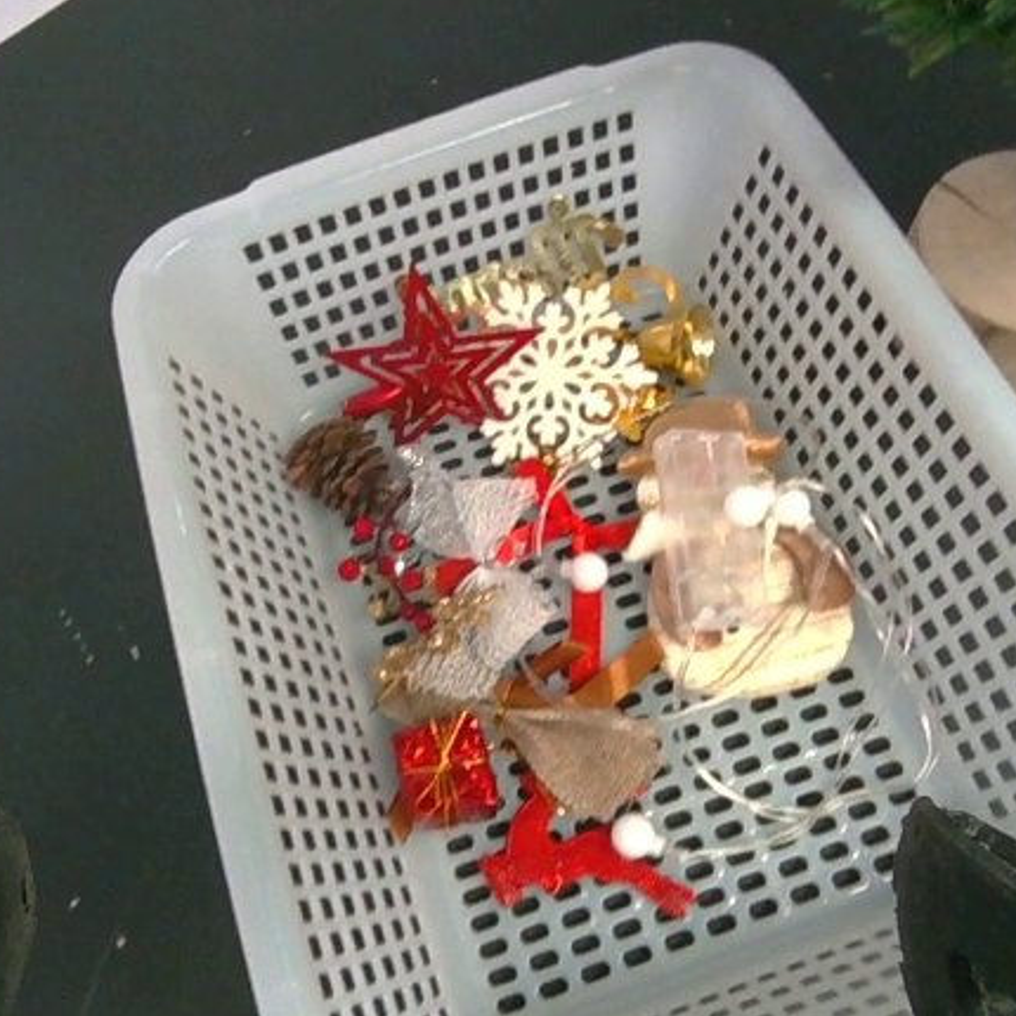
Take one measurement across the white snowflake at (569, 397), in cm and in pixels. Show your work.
Actual size ≈ 7.2 cm
Endpoints: (568, 458), (572, 288)
Size in the image = sqrt((572 - 568)^2 + (458 - 288)^2) = 170 px
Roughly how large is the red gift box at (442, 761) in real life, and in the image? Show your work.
Actual size ≈ 3.6 cm
Endpoints: (434, 722), (455, 824)
Size in the image = sqrt((455 - 434)^2 + (824 - 722)^2) = 104 px
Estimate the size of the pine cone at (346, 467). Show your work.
Actual size ≈ 4.5 cm
Endpoints: (300, 437), (393, 497)
Size in the image = sqrt((393 - 300)^2 + (497 - 437)^2) = 111 px
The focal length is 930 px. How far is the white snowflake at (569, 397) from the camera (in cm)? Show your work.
Depth = focal length * actual size / size in the image = 930 * 7.2 / 170 = 39.4 cm
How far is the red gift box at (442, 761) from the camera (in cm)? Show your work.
Depth = focal length * actual size / size in the image = 930 * 3.6 / 104 = 32.2 cm
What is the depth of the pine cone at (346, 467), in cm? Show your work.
Depth = focal length * actual size / size in the image = 930 * 4.5 / 111 = 37.7 cm
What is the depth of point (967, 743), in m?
0.319
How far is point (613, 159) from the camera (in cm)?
37.5
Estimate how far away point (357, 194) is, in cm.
35.5
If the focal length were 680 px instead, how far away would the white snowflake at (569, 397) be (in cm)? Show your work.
Depth = focal length * actual size / size in the image = 680 * 7.2 / 170 = 28.8 cm
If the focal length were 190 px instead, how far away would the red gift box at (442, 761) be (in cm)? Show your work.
Depth = focal length * actual size / size in the image = 190 * 3.6 / 104 = 6.6 cm
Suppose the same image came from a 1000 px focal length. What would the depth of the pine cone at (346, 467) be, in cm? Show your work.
Depth = focal length * actual size / size in the image = 1000 * 4.5 / 111 = 40.5 cm
